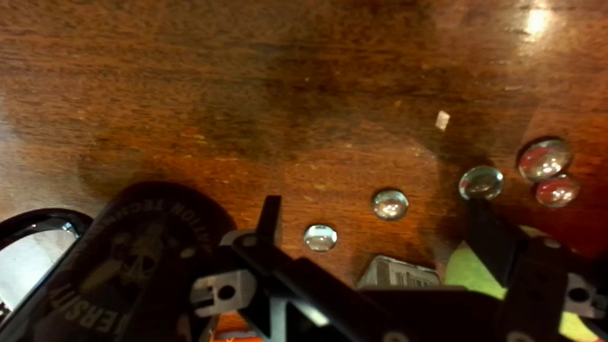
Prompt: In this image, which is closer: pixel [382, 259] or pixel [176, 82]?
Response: Pixel [176, 82].

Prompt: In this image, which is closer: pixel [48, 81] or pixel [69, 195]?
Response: Pixel [48, 81].

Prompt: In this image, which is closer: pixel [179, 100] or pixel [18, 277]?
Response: Pixel [179, 100].

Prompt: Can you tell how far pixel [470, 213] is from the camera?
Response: 159 mm.

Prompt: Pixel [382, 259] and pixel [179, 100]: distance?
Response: 139 mm.

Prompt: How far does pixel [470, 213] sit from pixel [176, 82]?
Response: 145 mm.

